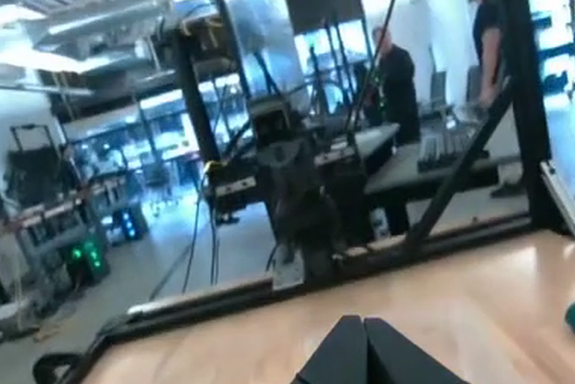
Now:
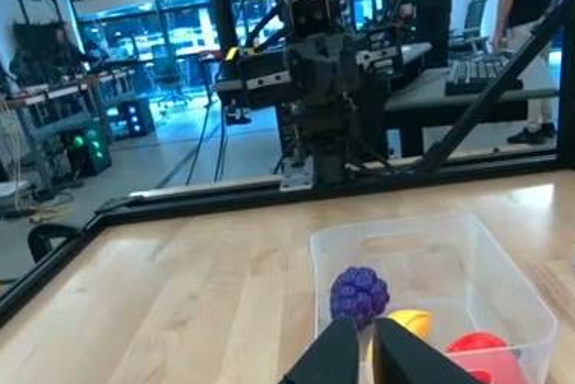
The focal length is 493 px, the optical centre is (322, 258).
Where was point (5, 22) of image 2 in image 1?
[0, 152]
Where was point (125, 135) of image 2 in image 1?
[121, 241]
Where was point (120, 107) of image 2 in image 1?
[114, 214]
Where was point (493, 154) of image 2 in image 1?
[472, 224]
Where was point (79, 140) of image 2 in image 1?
[77, 253]
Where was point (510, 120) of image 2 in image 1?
[485, 185]
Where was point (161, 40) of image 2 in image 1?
[148, 147]
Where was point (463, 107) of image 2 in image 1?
[437, 183]
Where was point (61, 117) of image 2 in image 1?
[58, 233]
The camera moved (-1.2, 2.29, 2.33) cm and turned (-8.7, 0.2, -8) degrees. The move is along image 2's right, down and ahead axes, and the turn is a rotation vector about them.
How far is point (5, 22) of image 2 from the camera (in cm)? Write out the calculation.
Same point in image 1: (0, 152)
Lens distortion: small
With the camera's turn undone = (0, 152) rotated by (8.7, -0.2, 8) degrees = (5, 23)
Parallax in y = 23 - 22 = 1 px, too small to triangulate
Depth by eye ~ 420.5 cm
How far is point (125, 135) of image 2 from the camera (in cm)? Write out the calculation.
Same point in image 1: (121, 241)
Lens distortion: small
With the camera's turn undone = (121, 241) rotated by (8.7, -0.2, 8) degrees = (124, 136)
Parallax in x = 124 - 125 = -1 px, too small to triangulate
Depth by eye ~ 521.7 cm
